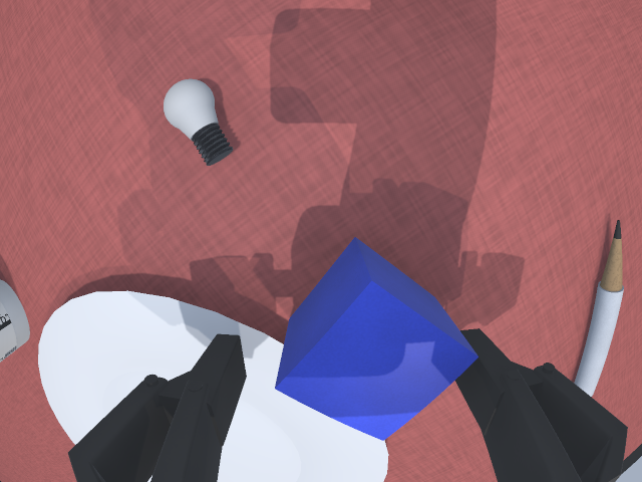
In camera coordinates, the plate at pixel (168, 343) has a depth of 12.6 cm.
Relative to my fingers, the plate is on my left.
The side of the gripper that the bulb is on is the left.
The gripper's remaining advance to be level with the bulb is 0.7 cm.
